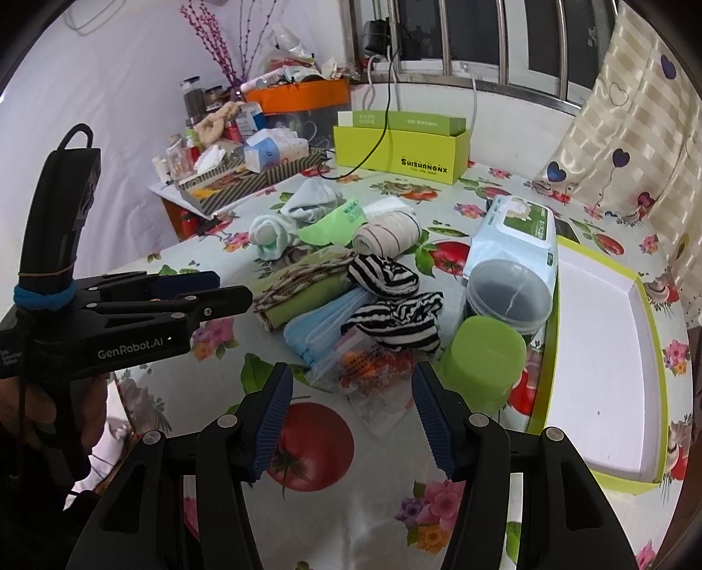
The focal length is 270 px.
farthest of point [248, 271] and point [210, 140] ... point [210, 140]
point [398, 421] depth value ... 0.163 m
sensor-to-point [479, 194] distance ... 0.399 m
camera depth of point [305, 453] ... 0.152 m
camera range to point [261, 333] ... 0.226 m
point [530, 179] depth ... 0.449 m
